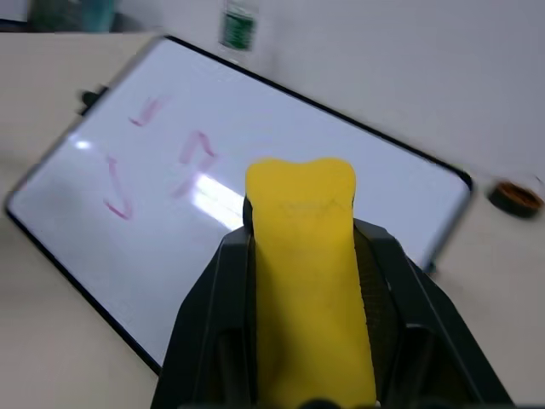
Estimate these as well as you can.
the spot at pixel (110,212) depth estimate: 23 cm
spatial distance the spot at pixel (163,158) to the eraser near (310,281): 19 cm
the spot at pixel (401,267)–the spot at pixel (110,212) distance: 21 cm
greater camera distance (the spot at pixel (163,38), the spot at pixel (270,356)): the spot at pixel (163,38)
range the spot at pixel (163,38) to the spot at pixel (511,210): 49 cm
